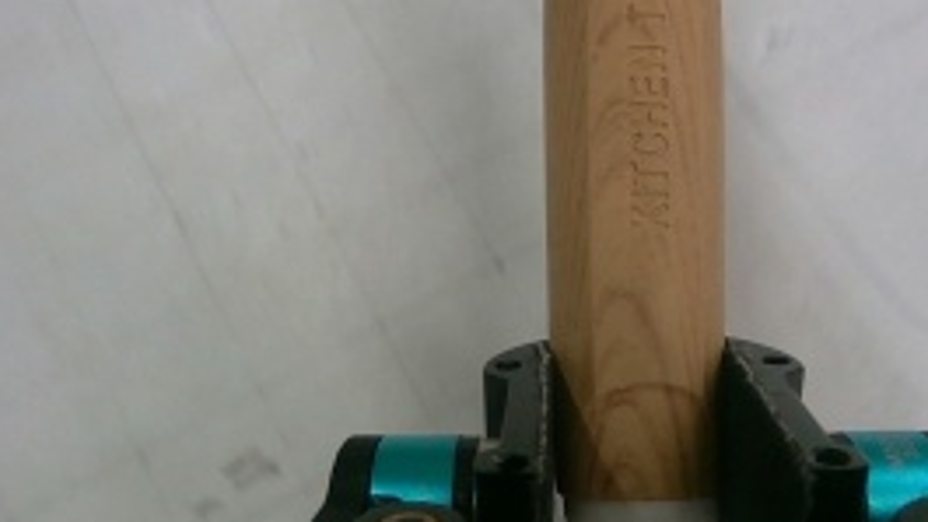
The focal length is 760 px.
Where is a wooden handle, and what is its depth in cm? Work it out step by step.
Position in the image: (632, 5)
Opposite edges: (551, 245), (719, 245)
Size in the image = 719 − 551 = 168 px
Physical size ≈ 2.2 cm
Distance from the camera = focal length × physical size ÷ size in the image = 760 × 2.2 ÷ 168 = 10.0 cm
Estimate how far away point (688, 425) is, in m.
0.10
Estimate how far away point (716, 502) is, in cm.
9.8
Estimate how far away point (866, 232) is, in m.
0.14
